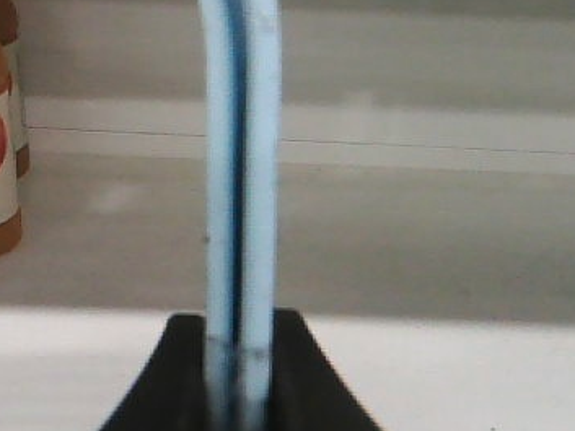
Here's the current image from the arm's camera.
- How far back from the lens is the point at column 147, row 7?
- 59.5 centimetres
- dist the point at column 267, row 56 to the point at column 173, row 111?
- 54.3 centimetres
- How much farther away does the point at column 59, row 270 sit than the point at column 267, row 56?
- 36.7 centimetres
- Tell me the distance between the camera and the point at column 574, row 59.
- 62.2 centimetres
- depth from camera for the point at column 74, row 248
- 48.3 centimetres
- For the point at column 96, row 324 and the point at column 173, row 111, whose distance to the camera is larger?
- the point at column 173, row 111
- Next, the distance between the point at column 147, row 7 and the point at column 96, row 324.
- 27.2 centimetres
